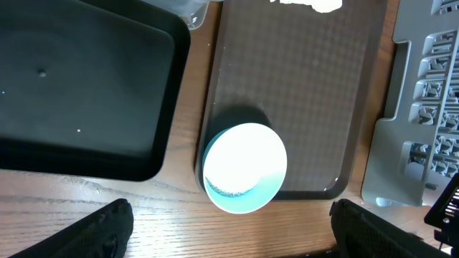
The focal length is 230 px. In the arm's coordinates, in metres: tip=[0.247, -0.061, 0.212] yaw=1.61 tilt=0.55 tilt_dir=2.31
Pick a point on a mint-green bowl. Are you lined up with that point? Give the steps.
Mint-green bowl: at (245, 167)
Where the gripper would land: (157, 137)
Gap right in the image ≈ 0.120 m
Gap up in the image ≈ -0.049 m
Image right, in the arm's axes = (cos(yaw), sin(yaw)) = (cos(1.61), sin(1.61)) = (-0.039, 0.999)
Image up, in the arm's axes = (-sin(yaw), cos(yaw)) = (-0.999, -0.039)
Move = gap right × image right + gap up × image up = 0.120 × (-0.039, 0.999) + (-0.049) × (-0.999, -0.039) = (0.044, 0.122) m
Goal = tip + move = (0.247, -0.061) + (0.044, 0.122) = (0.291, 0.061) m
Length of the move = √(0.044² + 0.122²) = 0.130 m
Lined up (within 0.02 m)? 0.130 ≥ 0.02, so no
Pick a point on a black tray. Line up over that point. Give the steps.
Black tray: at (79, 93)
Where the gripper would land: (157, 137)
Gap right in the image ≈ -0.080 m
Gap up in the image ≈ 0.053 m
Image right, in the arm's axes = (cos(yaw), sin(yaw)) = (cos(1.61), sin(1.61)) = (-0.039, 0.999)
Image up, in the arm's axes = (-sin(yaw), cos(yaw)) = (-0.999, -0.039)
Move = gap right × image right + gap up × image up = -0.080 × (-0.039, 0.999) + 0.053 × (-0.999, -0.039) = (-0.050, -0.082) m
Goal = tip + move = (0.247, -0.061) + (-0.050, -0.082) = (0.197, -0.143) m
Length of the move = √((-0.050)² + (-0.082)²) = 0.096 m
Lined up before moving (within 0.02 m)? 0.096 ≥ 0.02, so no
